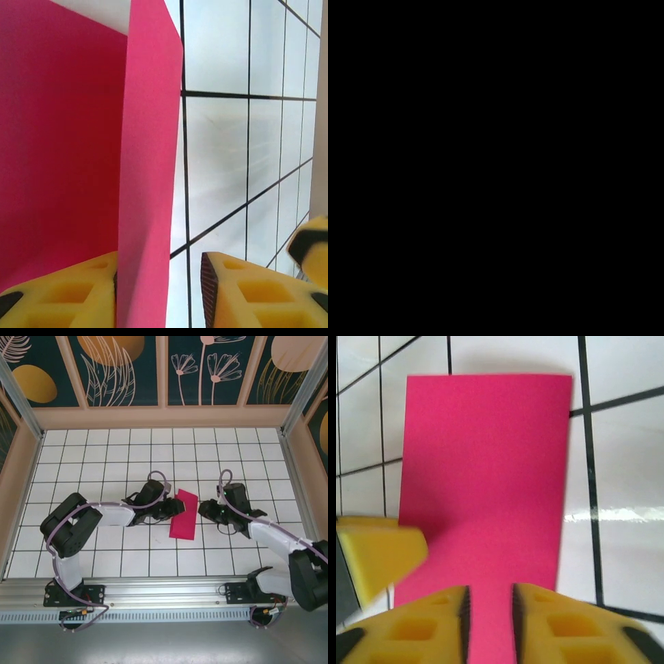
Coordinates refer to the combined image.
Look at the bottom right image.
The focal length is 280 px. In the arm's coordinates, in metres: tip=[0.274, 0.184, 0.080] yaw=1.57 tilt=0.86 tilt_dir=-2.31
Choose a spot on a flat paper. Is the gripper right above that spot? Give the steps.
Flat paper: at (485, 477)
Going straight down, the gripper lands at: (580, 567)
Error right in the picture ≈ -0.041 m
Error up in the picture ≈ 0.049 m
Picture right, in the arm's axes = (cos(yaw), sin(yaw)) = (cos(1.57), sin(1.57)) = (0.001, 1.000)
Picture up, in the arm's axes = (-sin(yaw), cos(yaw)) = (-1.000, 0.001)
Move = error right × picture right + error up × picture up = -0.041 × (0.001, 1.000) + 0.049 × (-1.000, 0.001) = (-0.049, -0.041) m
Target = tip + move = (0.274, 0.184) + (-0.049, -0.041) = (0.225, 0.143) m
Distance to move = √((-0.049)² + (-0.041)²) = 0.064 m
Lined up (within 0.02 m)? 0.064 ≥ 0.02, so no
